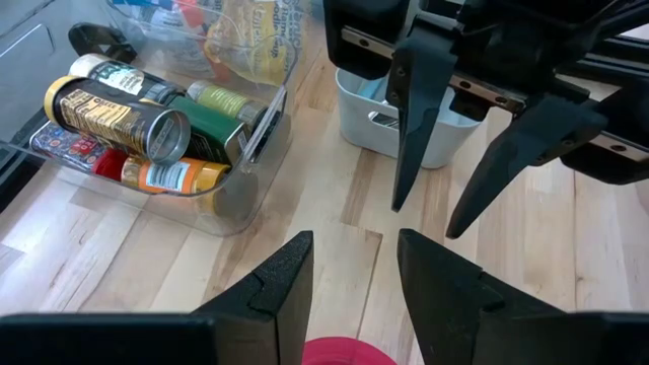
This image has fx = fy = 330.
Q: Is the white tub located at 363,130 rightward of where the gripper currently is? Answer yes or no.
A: yes
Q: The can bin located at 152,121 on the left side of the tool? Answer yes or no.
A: yes
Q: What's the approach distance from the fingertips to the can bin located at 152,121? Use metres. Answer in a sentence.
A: The remaining forward travel before the fingers are even with the can bin located at 152,121 is 0.157 m.
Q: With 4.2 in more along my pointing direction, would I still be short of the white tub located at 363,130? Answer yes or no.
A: yes
